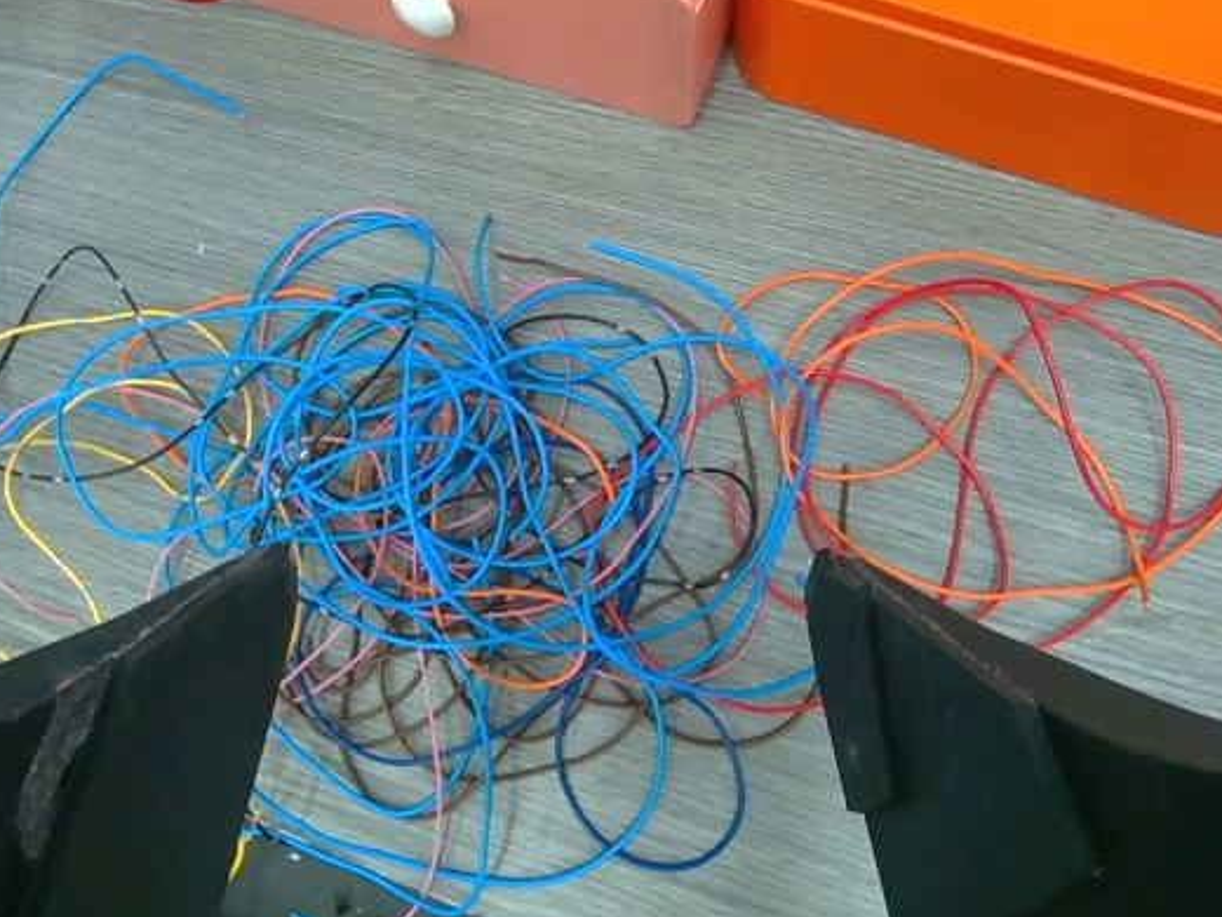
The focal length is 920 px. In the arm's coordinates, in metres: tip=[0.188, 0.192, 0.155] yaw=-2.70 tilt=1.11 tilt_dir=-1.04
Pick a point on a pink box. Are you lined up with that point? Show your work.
Pink box: pixel (551, 19)
Going straight down, the gripper lands at: (628, 629)
Error right in the image: about -0.019 m
Error up in the image: about 0.184 m
Image right, in the arm's axes = (cos(yaw), sin(yaw)) = (cos(-2.70), sin(-2.70)) = (-0.904, -0.427)
Image up, in the arm's axes = (-sin(yaw), cos(yaw)) = (0.427, -0.904)
Move = error right * image right + error up * image up = -0.019 * (-0.904, -0.427) + 0.184 * (0.427, -0.904) = (0.096, -0.158) m
Goal = tip + move = (0.188, 0.192) + (0.096, -0.158) = (0.284, 0.034) m
Length of the move = sqrt(0.096^2 + (-0.158)^2) = 0.185 m
Lined up (within 0.02 m)? 0.185 >= 0.02, so no
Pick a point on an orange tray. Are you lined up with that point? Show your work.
Orange tray: pixel (1187, 31)
Going straight down, the gripper lands at: (628, 629)
Error right in the image: about 0.183 m
Error up in the image: about 0.192 m
Image right, in the arm's axes = (cos(yaw), sin(yaw)) = (cos(-2.70), sin(-2.70)) = (-0.904, -0.427)
Image up, in the arm's axes = (-sin(yaw), cos(yaw)) = (0.427, -0.904)
Move = error right * image right + error up * image up = 0.183 * (-0.904, -0.427) + 0.192 * (0.427, -0.904) = (-0.083, -0.252) m
Goal = tip + move = (0.188, 0.192) + (-0.083, -0.252) = (0.105, -0.060) m
Length of the move = sqrt((-0.083)^2 + (-0.252)^2) = 0.265 m
Lined up (within 0.02 m)? 0.265 >= 0.02, so no
